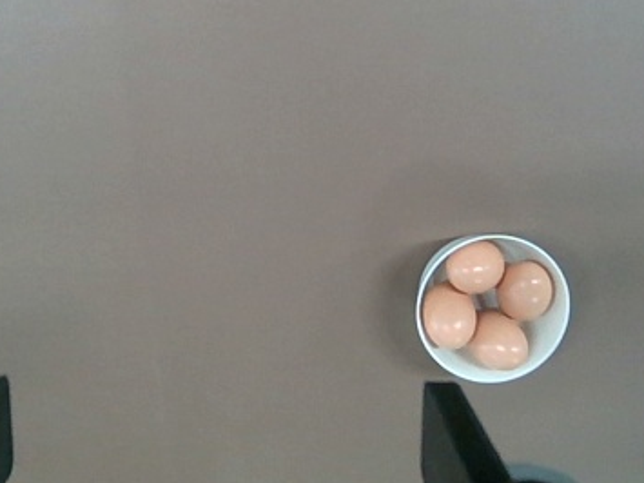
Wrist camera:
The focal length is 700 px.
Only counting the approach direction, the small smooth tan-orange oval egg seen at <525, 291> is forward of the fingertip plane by 36.5 cm.
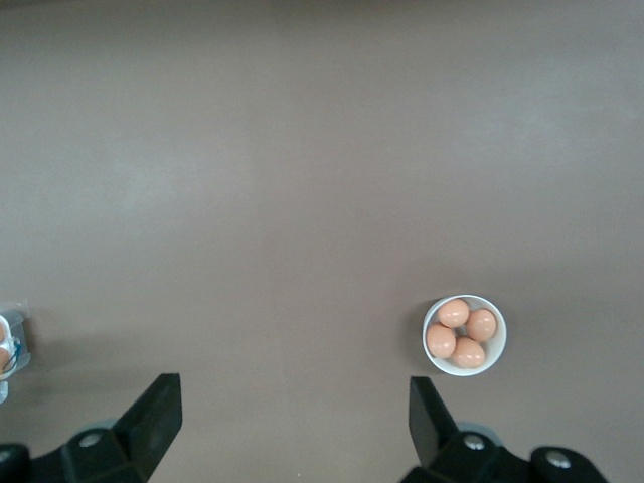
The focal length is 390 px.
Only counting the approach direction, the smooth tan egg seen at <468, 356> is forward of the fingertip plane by 36.3 cm.
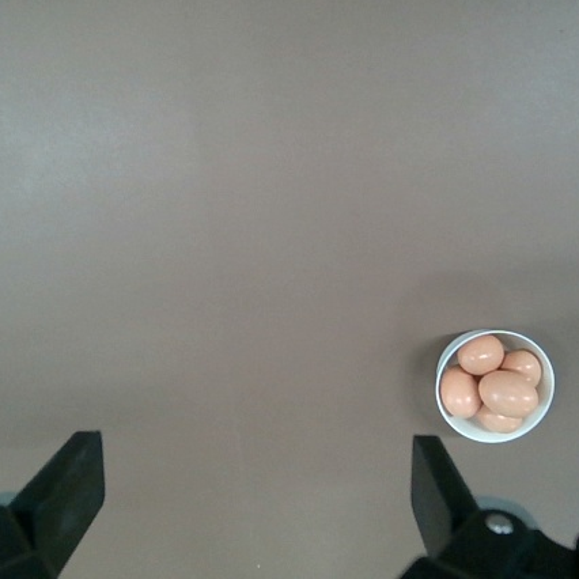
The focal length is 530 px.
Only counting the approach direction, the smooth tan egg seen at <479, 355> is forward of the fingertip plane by 34.8 cm.
